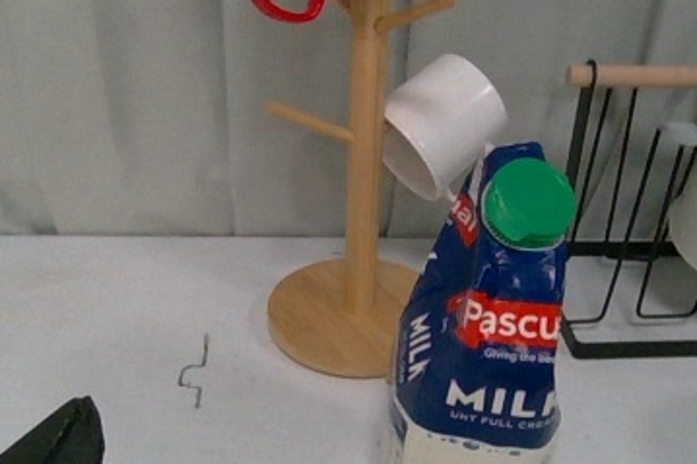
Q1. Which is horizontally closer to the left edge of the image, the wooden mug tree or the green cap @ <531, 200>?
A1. the wooden mug tree

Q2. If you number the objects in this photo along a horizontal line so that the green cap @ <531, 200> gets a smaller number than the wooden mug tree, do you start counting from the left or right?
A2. right

